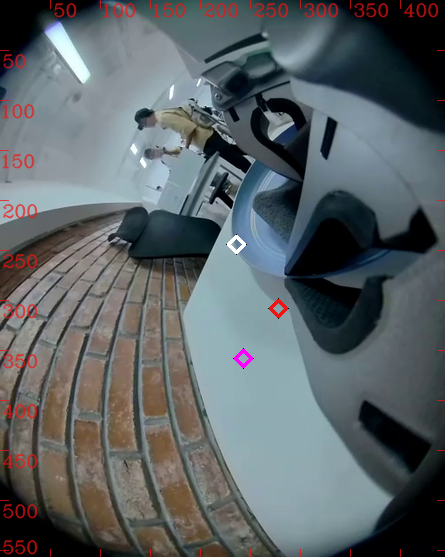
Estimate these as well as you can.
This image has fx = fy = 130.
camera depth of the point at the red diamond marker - 15.9 cm
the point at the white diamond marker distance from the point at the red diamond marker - 10.3 cm
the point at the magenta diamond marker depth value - 18.1 cm
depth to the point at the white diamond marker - 18.2 cm
